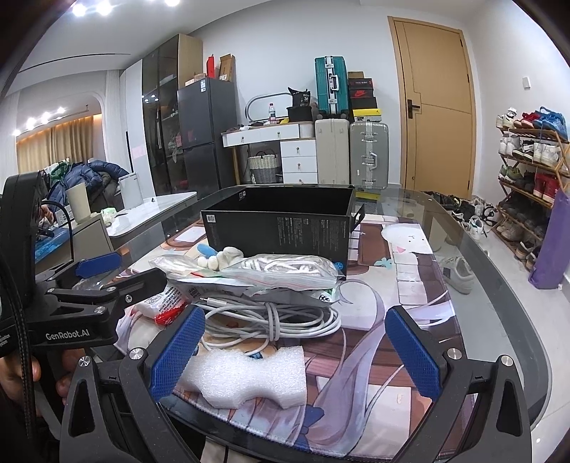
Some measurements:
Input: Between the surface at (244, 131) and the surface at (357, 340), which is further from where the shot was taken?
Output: the surface at (244, 131)
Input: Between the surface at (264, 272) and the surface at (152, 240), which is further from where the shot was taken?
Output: the surface at (152, 240)
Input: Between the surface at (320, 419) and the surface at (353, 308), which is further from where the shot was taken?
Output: the surface at (353, 308)
